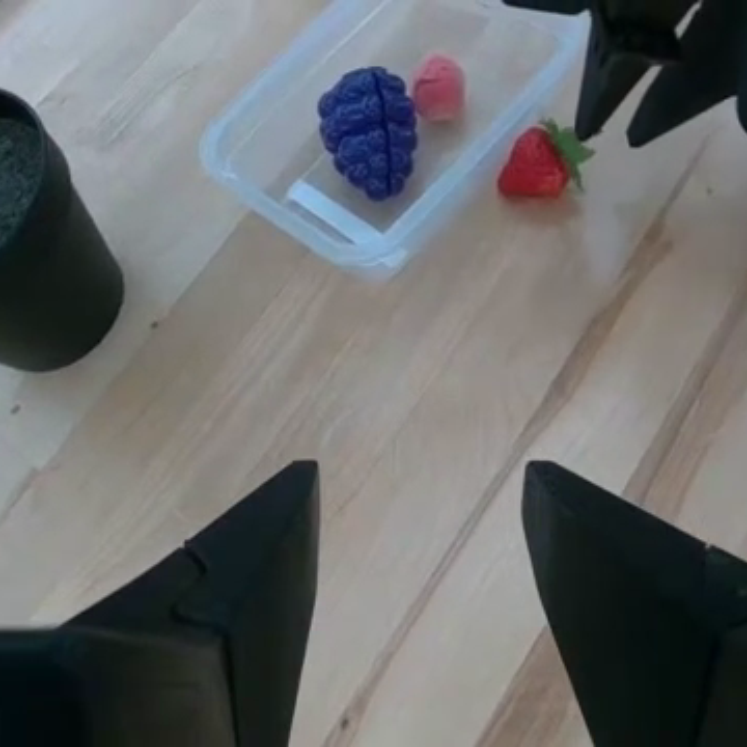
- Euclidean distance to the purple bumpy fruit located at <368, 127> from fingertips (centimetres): 25.1
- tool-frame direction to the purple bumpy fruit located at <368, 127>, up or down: up
